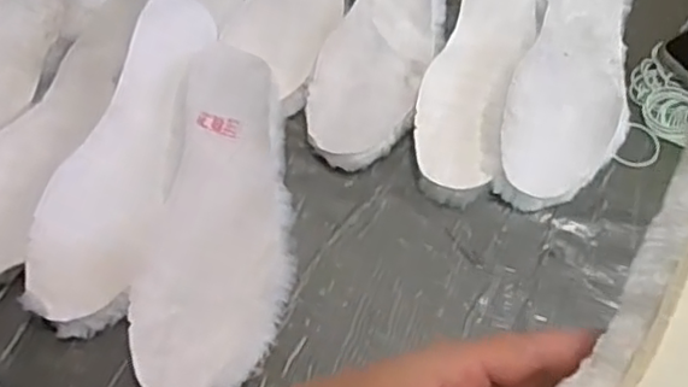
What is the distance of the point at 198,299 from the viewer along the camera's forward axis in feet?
1.643

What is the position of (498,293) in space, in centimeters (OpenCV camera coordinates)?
(10.9, 6.9, 50.4)

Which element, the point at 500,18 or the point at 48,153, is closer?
the point at 48,153

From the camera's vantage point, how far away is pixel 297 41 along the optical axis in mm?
615

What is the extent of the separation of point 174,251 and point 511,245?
0.776 feet

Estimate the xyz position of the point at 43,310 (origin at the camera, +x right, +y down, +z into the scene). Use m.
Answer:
(-0.192, 0.075, 0.498)

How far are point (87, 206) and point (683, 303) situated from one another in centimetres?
41.4

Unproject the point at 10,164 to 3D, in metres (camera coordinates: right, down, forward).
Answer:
(-0.234, -0.022, 0.544)

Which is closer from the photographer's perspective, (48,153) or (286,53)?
(48,153)

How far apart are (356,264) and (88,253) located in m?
0.180

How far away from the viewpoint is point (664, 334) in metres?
0.236

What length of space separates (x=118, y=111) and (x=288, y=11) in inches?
6.66

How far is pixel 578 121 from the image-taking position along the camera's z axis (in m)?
0.538

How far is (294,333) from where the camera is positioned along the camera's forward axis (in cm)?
49.7

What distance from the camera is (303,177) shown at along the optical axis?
1.854ft

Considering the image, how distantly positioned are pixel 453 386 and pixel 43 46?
48.5 centimetres

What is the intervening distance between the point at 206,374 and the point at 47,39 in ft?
1.061

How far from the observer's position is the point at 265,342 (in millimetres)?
490

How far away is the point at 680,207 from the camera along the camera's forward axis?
0.773 ft

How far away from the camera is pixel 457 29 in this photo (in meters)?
0.607
